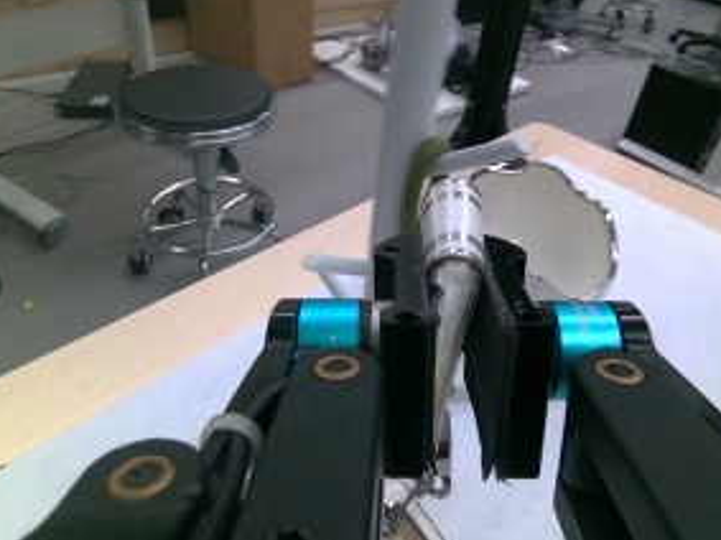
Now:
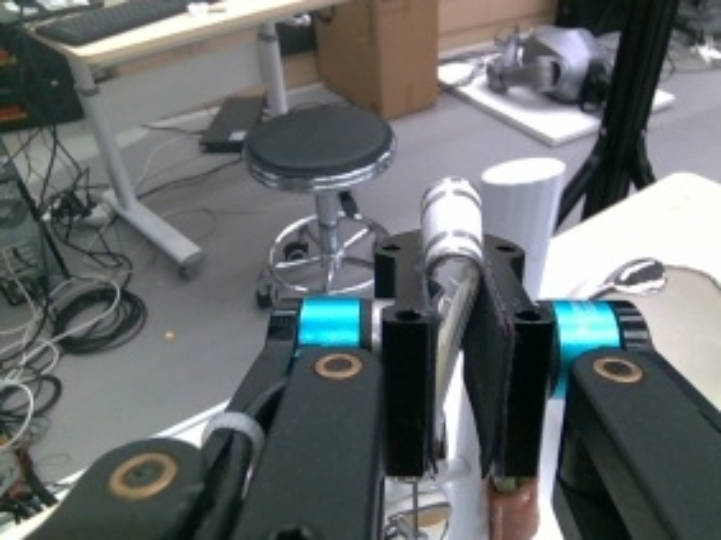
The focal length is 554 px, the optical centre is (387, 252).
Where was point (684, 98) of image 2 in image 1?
[538, 84]
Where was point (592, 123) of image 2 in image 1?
[459, 102]
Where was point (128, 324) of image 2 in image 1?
out of view
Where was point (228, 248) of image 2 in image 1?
[93, 215]
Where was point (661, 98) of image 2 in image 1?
[518, 83]
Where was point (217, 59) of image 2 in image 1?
[76, 13]
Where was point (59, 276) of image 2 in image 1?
out of view
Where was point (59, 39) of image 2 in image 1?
out of view
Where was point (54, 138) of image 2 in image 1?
out of view
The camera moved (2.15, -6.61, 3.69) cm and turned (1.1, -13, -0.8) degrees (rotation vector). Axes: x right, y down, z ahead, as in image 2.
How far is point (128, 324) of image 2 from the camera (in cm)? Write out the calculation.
Same point in image 1: out of view, so can't triangulate
Depth ≈ 131.5 cm
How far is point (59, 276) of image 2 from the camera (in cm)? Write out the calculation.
Same point in image 1: out of view, so can't triangulate
Depth ≈ 143.7 cm
